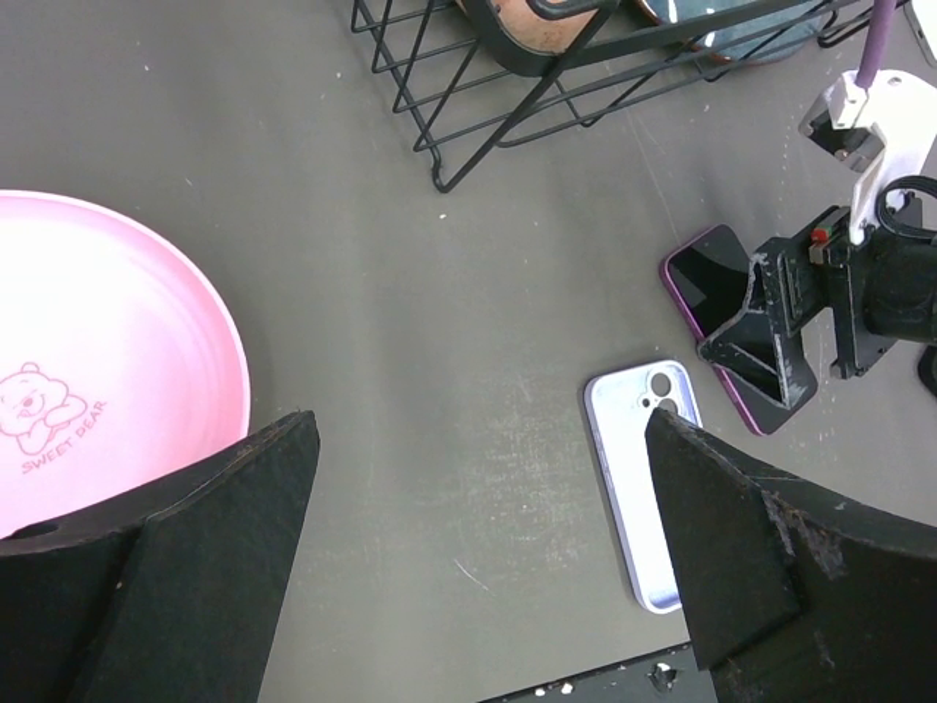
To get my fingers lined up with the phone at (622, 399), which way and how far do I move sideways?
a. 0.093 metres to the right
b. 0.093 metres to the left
a
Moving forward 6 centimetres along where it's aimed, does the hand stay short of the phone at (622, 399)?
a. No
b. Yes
b
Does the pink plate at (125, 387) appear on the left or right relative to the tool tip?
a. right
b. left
b
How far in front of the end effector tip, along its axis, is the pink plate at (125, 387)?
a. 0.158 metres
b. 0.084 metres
b
